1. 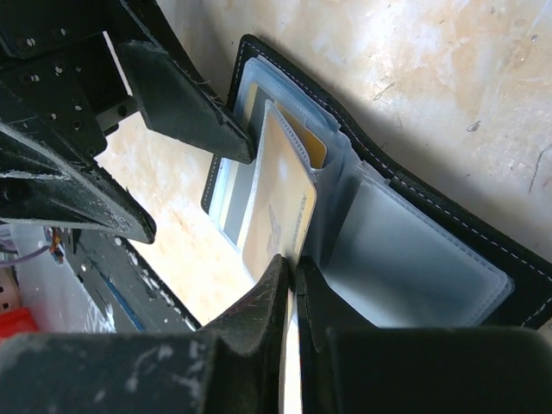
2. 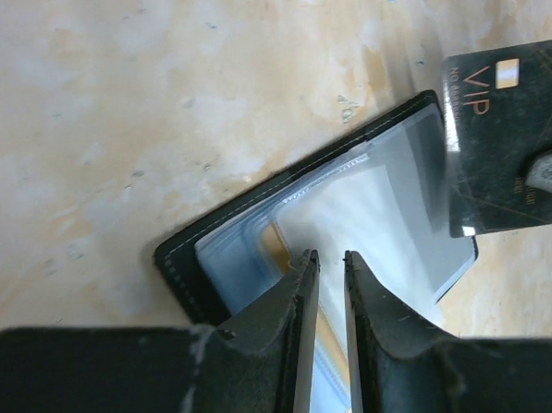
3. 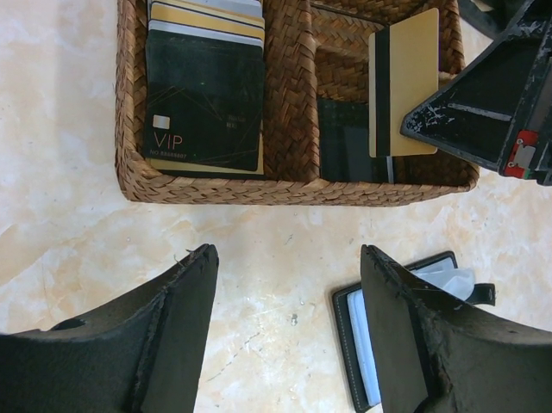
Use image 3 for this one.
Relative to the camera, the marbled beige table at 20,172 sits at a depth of 23.2cm.
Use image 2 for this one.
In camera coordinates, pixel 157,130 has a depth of 13.1cm.
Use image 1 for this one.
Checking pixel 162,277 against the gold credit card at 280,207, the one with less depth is the gold credit card at 280,207.
